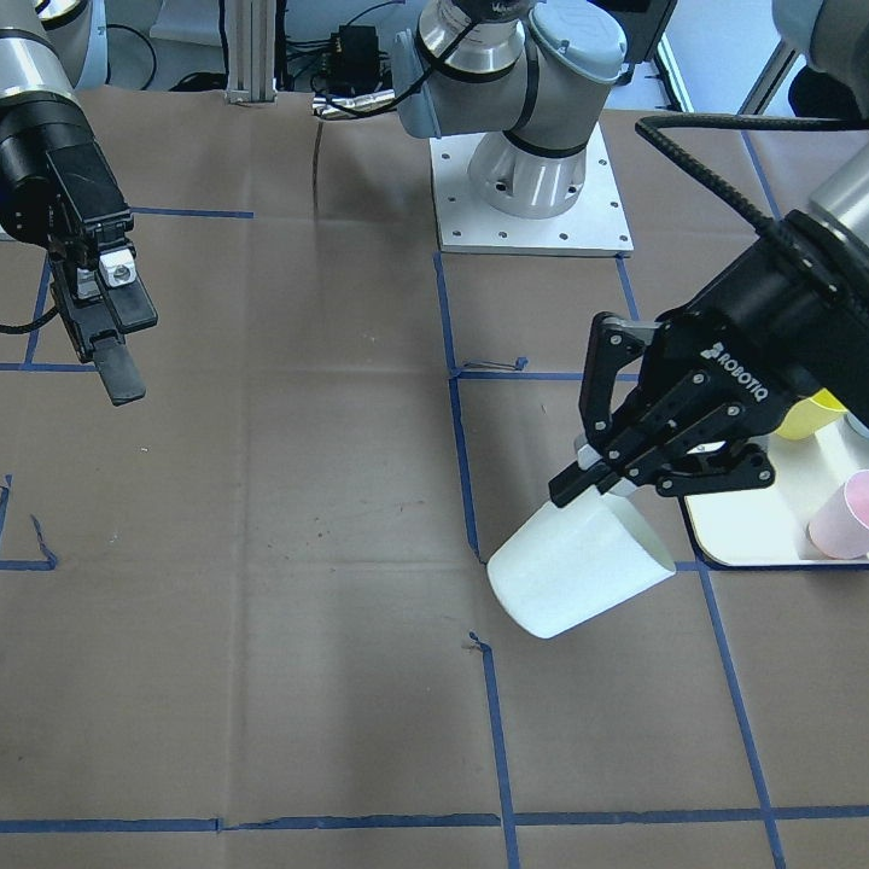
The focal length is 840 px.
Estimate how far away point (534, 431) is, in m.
0.951
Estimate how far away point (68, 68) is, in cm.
95.0
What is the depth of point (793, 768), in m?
0.780
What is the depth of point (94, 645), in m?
0.805
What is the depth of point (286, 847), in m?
0.724
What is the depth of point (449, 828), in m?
0.740
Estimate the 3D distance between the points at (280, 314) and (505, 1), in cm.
40.6
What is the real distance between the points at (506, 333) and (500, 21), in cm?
34.4
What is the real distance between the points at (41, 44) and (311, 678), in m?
0.574
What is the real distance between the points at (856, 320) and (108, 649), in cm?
67.4
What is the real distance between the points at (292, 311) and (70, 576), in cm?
40.6
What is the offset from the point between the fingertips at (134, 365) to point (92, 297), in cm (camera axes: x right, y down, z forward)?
-3.2, -4.4, 2.7
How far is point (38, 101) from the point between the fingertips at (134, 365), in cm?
17.1
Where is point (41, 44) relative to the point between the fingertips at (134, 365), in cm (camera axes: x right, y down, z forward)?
-6.7, -20.6, 3.9
